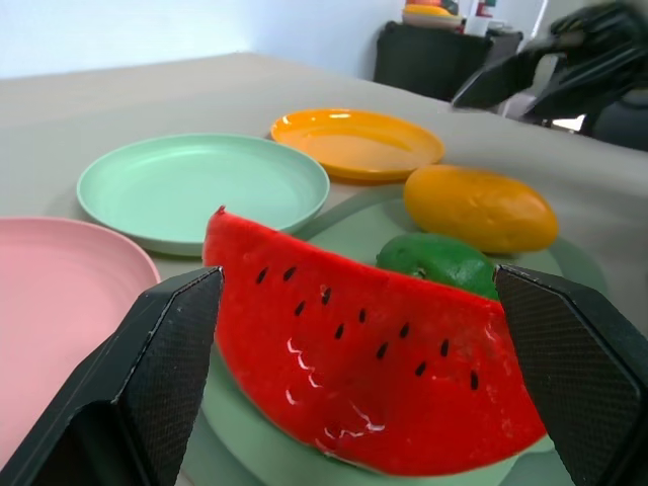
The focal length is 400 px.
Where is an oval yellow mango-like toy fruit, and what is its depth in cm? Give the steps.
Location: (489, 210)
Edges: (405, 184), (557, 235)
Size in the image = √((557 − 405)² + (235 − 184)²) = 160 px
Real size ≈ 11.2 cm
Distance from the camera = focal length × real size / size in the image = 400 × 11.2 / 160 = 28.0 cm
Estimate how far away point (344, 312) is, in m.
0.145
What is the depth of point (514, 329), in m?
0.093
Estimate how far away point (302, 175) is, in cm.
36.5
